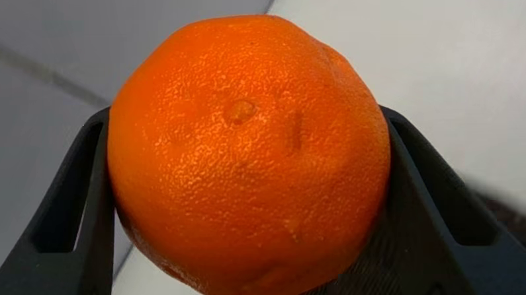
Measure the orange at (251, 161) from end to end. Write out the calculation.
Physical size ~ 6.4 cm
Opposite edges: (126, 82), (367, 235)
Size in pixels = sqrt((367 - 126)**2 + (235 - 82)**2) = 285 px
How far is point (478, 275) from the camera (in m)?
0.072
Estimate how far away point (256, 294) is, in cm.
9.4
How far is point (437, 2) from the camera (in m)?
0.367
